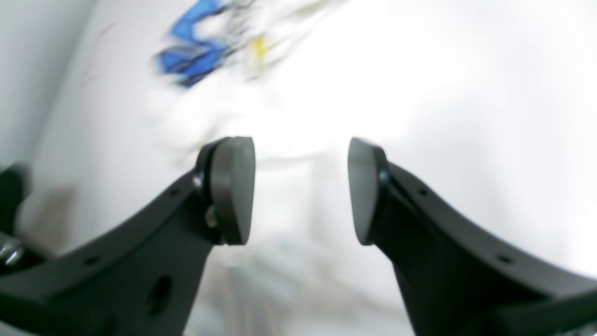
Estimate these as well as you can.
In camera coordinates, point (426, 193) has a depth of 7.8 cm.
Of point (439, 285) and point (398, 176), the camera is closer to point (439, 285).
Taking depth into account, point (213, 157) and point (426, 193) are 6.9 cm apart.
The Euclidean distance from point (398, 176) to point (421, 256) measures 2.6 cm.
